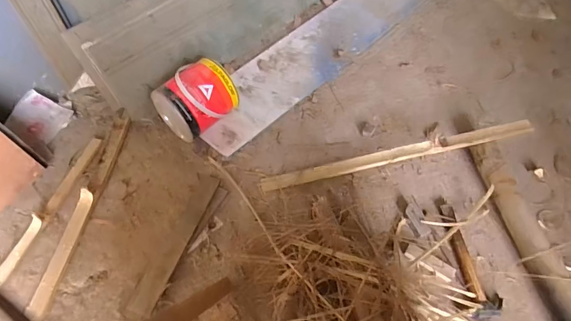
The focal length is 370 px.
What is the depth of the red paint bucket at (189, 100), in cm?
94.1
